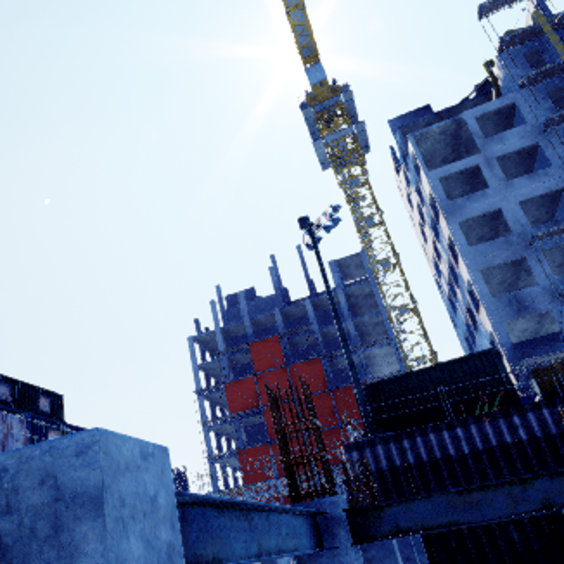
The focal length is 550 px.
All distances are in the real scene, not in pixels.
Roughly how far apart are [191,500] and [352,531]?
4.03 meters

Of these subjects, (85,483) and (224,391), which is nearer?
(85,483)

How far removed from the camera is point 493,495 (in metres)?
6.31

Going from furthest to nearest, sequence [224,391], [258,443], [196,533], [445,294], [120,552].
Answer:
[224,391] > [258,443] > [445,294] > [196,533] > [120,552]

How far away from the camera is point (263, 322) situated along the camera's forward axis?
2864 inches

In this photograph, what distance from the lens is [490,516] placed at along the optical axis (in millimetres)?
6243

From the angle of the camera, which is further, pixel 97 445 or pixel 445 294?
pixel 445 294

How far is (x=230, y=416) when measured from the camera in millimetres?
64418

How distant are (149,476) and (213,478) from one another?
2614 inches

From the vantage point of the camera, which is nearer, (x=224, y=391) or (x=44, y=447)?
(x=44, y=447)

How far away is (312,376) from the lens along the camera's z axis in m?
64.1

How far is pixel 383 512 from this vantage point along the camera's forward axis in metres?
6.47

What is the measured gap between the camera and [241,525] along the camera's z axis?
3.87m

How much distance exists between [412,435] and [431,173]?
26818mm

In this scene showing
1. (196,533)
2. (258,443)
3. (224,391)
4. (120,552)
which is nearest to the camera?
(120,552)

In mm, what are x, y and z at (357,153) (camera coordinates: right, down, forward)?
(7092, -13307, 60744)

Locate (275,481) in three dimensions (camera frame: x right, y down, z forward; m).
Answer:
(-0.61, 10.98, 30.43)

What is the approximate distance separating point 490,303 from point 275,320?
119ft

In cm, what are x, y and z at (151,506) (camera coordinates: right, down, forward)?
(-53, 89, 212)

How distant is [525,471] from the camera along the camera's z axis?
71.8 ft

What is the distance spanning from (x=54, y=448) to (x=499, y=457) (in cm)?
2278

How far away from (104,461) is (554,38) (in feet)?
163

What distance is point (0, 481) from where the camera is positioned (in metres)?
1.92
